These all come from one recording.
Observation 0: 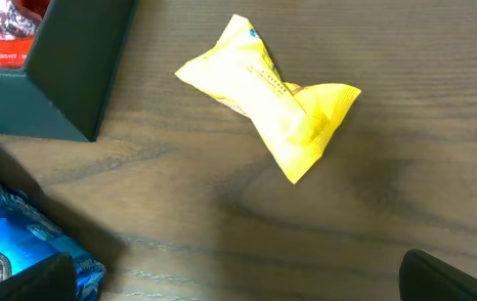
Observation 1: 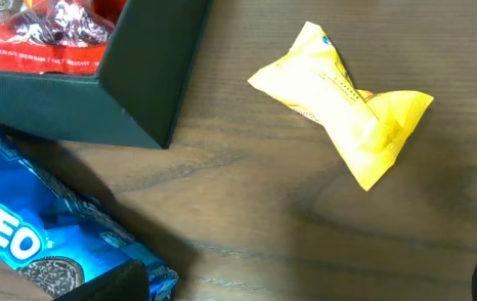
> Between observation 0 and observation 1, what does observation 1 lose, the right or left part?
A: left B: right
B: right
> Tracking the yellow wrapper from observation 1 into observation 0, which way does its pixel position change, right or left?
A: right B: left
B: left
